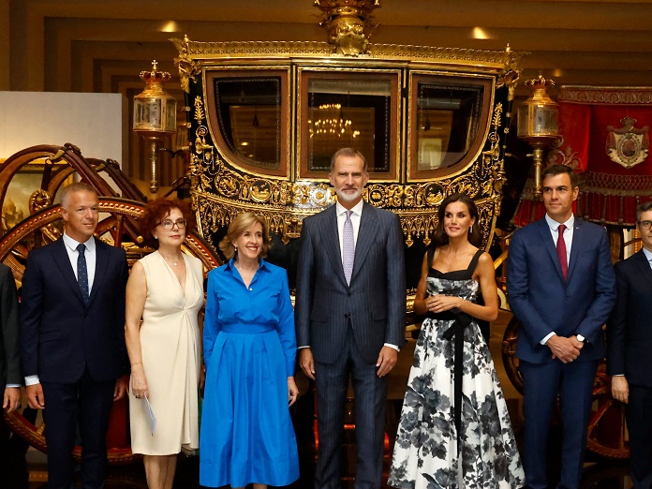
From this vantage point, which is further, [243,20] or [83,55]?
[83,55]

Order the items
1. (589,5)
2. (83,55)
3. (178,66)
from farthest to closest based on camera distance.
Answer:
1. (83,55)
2. (589,5)
3. (178,66)

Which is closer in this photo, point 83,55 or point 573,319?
point 573,319

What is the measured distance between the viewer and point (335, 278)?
356cm

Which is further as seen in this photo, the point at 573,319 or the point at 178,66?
the point at 178,66

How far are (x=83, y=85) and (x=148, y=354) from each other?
1094cm

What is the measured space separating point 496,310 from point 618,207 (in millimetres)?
1341

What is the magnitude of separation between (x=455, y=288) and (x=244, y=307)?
0.89 meters

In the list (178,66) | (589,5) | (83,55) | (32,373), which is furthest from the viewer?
(83,55)

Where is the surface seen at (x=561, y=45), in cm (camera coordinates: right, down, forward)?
(335, -283, 1193)

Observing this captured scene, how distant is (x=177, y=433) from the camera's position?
3515mm

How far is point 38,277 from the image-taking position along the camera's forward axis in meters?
3.50

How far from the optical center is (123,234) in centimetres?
489

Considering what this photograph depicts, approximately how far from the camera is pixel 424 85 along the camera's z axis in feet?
14.4

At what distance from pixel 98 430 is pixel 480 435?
1.61m

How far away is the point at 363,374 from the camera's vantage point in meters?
3.55

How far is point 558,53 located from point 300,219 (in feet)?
33.1

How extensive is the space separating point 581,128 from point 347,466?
7.17 feet

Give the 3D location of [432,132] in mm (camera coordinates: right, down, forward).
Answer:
(558, -586, 4419)

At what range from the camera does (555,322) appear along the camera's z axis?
3.59 metres

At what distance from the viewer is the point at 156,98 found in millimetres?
4356

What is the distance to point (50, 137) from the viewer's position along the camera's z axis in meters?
7.54

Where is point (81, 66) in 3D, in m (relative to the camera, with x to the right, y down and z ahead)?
(-3.78, -2.75, 13.34)
